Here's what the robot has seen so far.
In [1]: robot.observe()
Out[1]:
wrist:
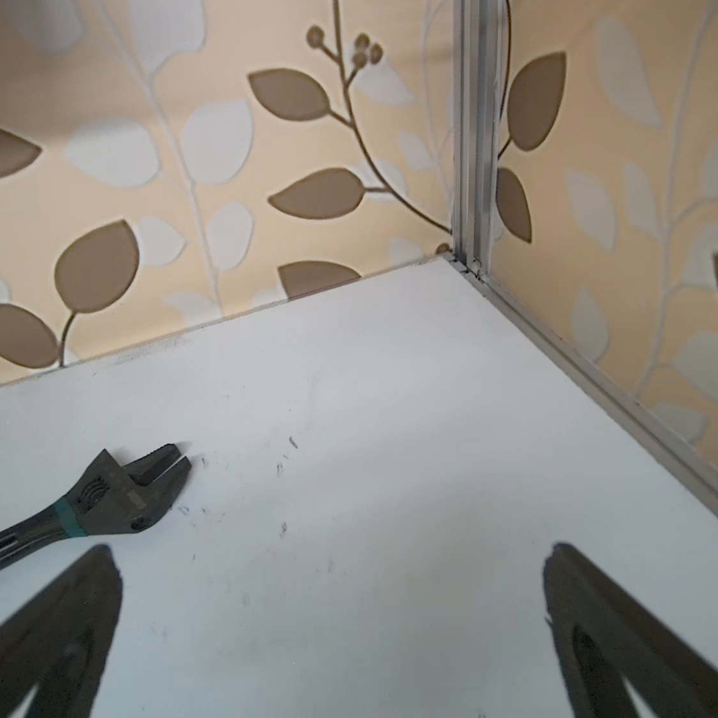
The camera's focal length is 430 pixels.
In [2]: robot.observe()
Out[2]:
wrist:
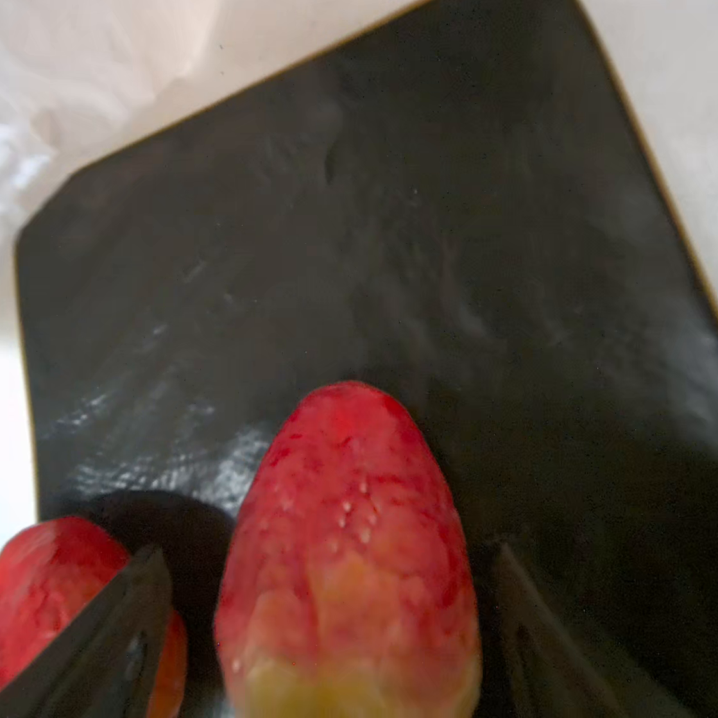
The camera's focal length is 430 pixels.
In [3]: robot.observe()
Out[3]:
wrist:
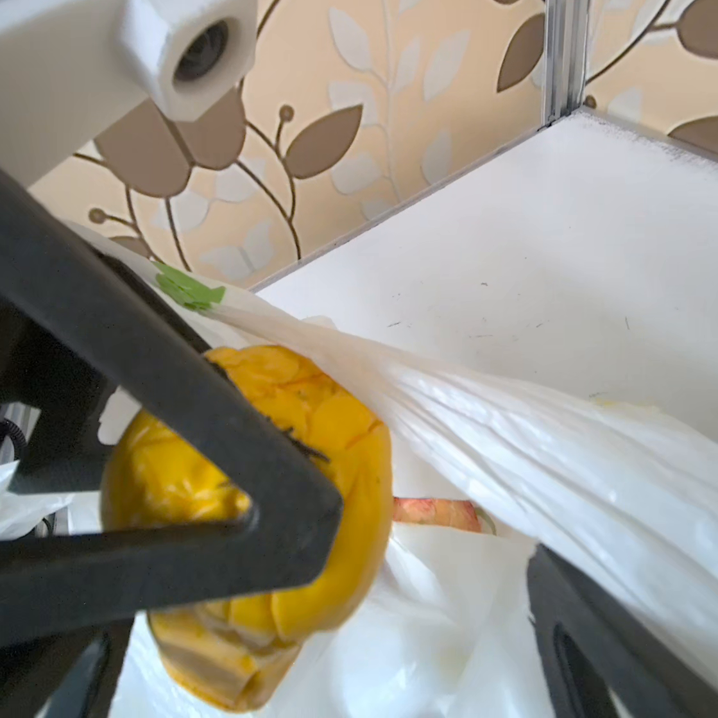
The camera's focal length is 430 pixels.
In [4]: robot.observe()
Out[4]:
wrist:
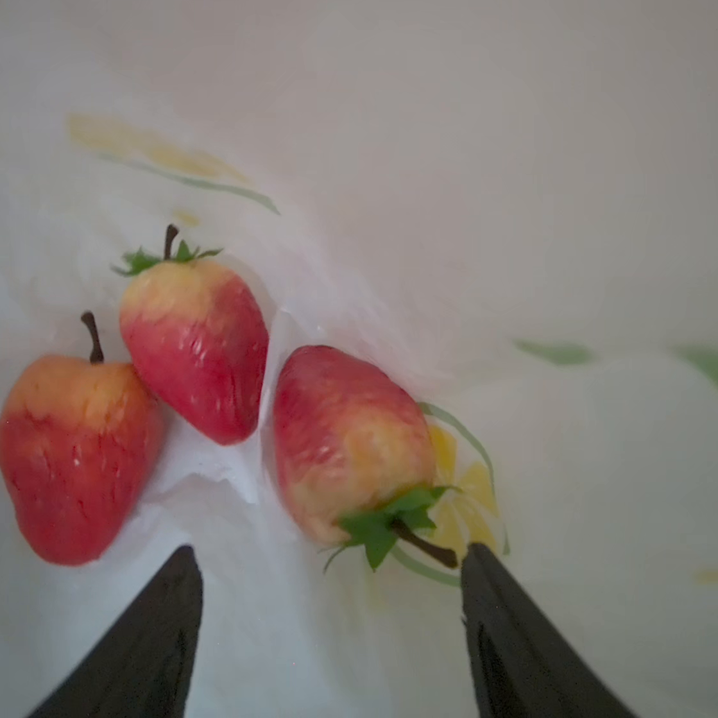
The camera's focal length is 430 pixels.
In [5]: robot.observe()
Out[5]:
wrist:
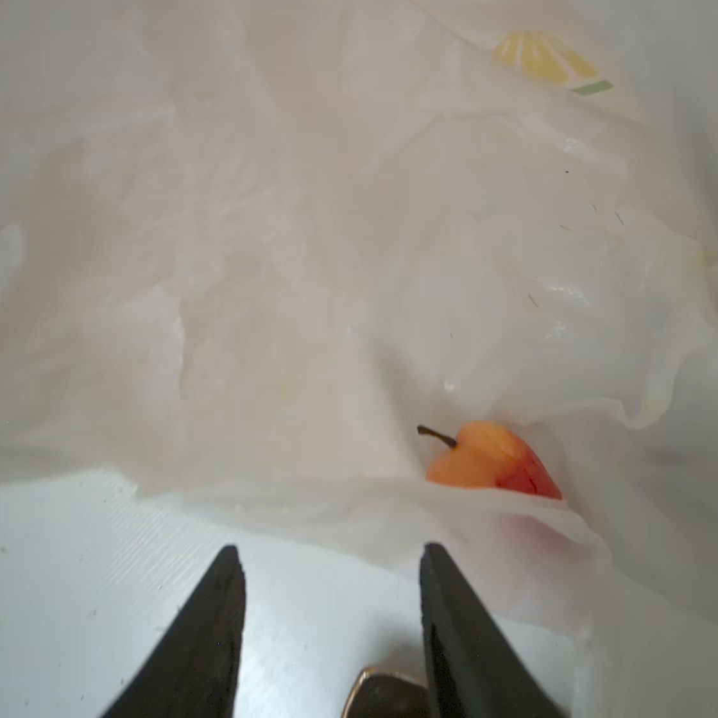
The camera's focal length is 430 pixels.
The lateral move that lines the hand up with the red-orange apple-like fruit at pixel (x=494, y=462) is 8.0 centimetres right.
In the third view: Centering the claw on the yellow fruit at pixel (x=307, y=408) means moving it 0.3 centimetres left and 3.4 centimetres up.
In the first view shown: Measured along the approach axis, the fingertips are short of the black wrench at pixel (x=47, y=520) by 15.4 centimetres.
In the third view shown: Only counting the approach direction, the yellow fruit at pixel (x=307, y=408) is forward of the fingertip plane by 0.8 centimetres.
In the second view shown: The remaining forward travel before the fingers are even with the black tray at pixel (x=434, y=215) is 6.2 centimetres.
